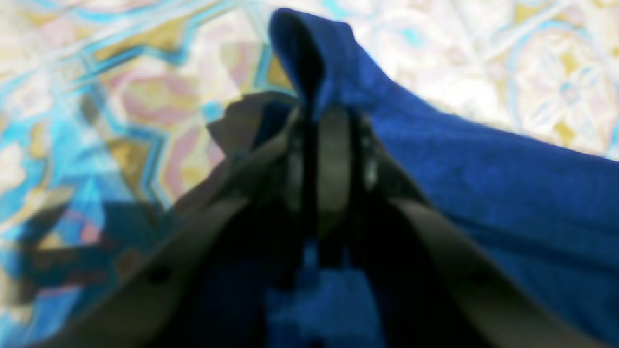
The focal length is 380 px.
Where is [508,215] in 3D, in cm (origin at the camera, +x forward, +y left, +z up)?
(18.1, -9.6, -2.0)

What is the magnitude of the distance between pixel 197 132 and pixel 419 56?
11.2 centimetres

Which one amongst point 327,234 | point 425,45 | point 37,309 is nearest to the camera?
point 327,234

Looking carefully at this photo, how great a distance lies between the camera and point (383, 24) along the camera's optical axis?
181 millimetres

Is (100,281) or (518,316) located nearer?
(518,316)

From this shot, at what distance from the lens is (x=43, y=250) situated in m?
0.14

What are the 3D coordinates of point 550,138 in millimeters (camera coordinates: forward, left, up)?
(201, -132, 19)

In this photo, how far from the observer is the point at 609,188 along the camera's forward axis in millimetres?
194

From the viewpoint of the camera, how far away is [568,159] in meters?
0.19

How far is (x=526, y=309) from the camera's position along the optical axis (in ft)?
0.19

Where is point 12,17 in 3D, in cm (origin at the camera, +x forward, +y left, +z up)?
(14.4, 11.1, 5.9)

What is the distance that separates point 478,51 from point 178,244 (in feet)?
0.60

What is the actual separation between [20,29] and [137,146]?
0.06 m

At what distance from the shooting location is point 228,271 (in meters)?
0.08

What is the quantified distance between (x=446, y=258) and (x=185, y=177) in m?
0.12

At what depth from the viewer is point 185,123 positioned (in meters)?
0.16

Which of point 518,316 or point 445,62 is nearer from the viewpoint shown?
point 518,316

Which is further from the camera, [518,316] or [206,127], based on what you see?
[206,127]

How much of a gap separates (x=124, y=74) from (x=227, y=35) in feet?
0.14

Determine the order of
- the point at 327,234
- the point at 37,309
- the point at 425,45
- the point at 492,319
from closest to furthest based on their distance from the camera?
the point at 492,319
the point at 327,234
the point at 37,309
the point at 425,45

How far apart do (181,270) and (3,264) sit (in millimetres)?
113

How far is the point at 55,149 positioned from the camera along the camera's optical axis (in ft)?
0.47

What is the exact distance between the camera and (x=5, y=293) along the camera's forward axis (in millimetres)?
139
